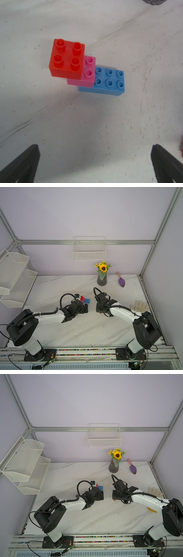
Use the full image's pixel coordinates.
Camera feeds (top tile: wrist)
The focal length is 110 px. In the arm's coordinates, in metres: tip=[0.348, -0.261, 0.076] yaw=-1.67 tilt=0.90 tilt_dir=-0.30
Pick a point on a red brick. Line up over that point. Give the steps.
Red brick: at (67, 57)
Where the gripper would land: (86, 147)
Offset right in the image ≈ -0.032 m
Offset up in the image ≈ 0.078 m
Image right, in the arm's axes = (cos(yaw), sin(yaw)) = (cos(-1.67), sin(-1.67)) = (-0.099, -0.995)
Image up, in the arm's axes = (-sin(yaw), cos(yaw)) = (0.995, -0.099)
Move = offset right · image right + offset up · image up = -0.032 · (-0.099, -0.995) + 0.078 · (0.995, -0.099) = (0.081, 0.024) m
Target = tip + move = (0.348, -0.261) + (0.081, 0.024) = (0.429, -0.237) m
Distance to move = √(0.081² + 0.024²) = 0.084 m
Lined up before the move (within 0.02 m)? 0.084 ≥ 0.02, so no
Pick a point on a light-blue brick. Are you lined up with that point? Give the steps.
Light-blue brick: at (109, 81)
Where the gripper would land: (86, 147)
Offset right in the image ≈ 0.027 m
Offset up in the image ≈ 0.077 m
Image right, in the arm's axes = (cos(yaw), sin(yaw)) = (cos(-1.67), sin(-1.67)) = (-0.099, -0.995)
Image up, in the arm's axes = (-sin(yaw), cos(yaw)) = (0.995, -0.099)
Move = offset right · image right + offset up · image up = 0.027 · (-0.099, -0.995) + 0.077 · (0.995, -0.099) = (0.074, -0.034) m
Target = tip + move = (0.348, -0.261) + (0.074, -0.034) = (0.422, -0.295) m
Distance to move = √(0.074² + (-0.034)²) = 0.081 m
Lined up (within 0.02 m)? 0.081 ≥ 0.02, so no
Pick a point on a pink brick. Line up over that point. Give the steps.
Pink brick: at (89, 70)
Where the gripper would land: (86, 147)
Offset right in the image ≈ -0.007 m (measured parallel to the ground, though from here the point appears right of the landing spot)
Offset up in the image ≈ 0.077 m
Image right, in the arm's axes = (cos(yaw), sin(yaw)) = (cos(-1.67), sin(-1.67)) = (-0.099, -0.995)
Image up, in the arm's axes = (-sin(yaw), cos(yaw)) = (0.995, -0.099)
Move = offset right · image right + offset up · image up = -0.007 · (-0.099, -0.995) + 0.077 · (0.995, -0.099) = (0.077, -0.001) m
Target = tip + move = (0.348, -0.261) + (0.077, -0.001) = (0.425, -0.262) m
Distance to move = √(0.077² + (-0.001)²) = 0.077 m
Lined up before the move (within 0.02 m)? 0.077 ≥ 0.02, so no
